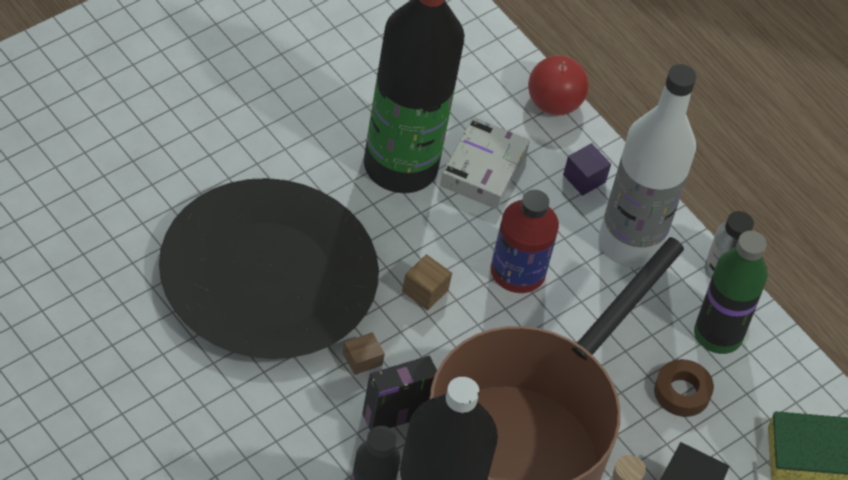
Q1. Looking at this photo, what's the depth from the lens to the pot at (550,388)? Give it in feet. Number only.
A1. 9.4

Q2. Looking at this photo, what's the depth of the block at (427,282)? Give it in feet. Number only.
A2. 9.6

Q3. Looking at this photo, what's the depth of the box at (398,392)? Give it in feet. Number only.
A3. 9.1

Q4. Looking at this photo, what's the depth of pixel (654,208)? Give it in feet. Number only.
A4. 9.6

